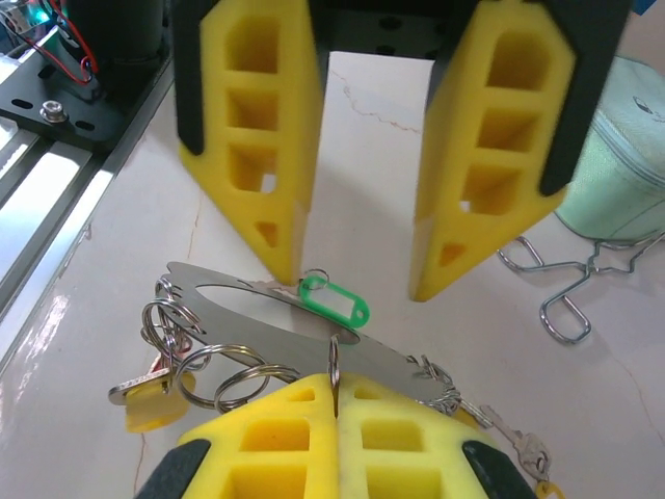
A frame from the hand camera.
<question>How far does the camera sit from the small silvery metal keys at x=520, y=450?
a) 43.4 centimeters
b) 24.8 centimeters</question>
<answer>b</answer>
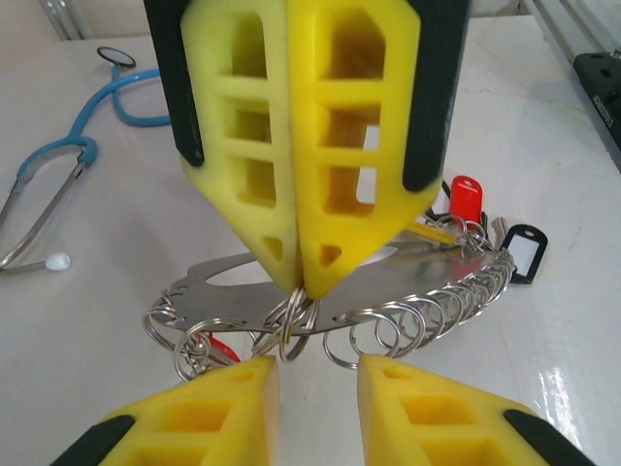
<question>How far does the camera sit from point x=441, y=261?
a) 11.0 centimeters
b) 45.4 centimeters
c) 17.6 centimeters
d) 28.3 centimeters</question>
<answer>c</answer>
